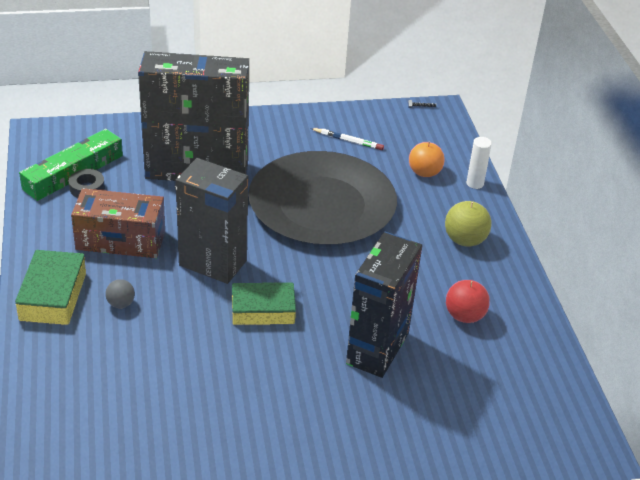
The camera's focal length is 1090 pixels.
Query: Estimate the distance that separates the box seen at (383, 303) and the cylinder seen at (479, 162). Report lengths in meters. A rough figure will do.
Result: 0.5 meters
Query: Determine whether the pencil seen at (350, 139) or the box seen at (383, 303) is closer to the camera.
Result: The box
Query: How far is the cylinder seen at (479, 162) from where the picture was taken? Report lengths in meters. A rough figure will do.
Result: 1.8 meters
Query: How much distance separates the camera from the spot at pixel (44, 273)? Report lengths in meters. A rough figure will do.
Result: 1.6 meters
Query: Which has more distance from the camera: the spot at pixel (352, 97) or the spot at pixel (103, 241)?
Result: The spot at pixel (352, 97)
